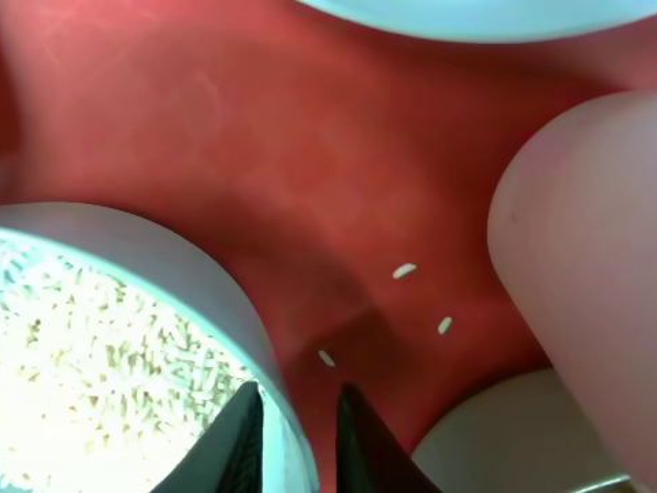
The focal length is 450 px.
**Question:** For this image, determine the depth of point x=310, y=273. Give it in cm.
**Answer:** 11.8 centimetres

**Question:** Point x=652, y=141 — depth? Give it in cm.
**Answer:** 6.9 centimetres

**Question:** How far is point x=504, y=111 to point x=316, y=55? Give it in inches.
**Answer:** 1.8 inches

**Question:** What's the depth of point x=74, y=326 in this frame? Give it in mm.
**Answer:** 109 millimetres

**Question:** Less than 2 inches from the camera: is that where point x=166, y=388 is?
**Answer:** No

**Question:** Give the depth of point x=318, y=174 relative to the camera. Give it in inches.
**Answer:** 4.3 inches

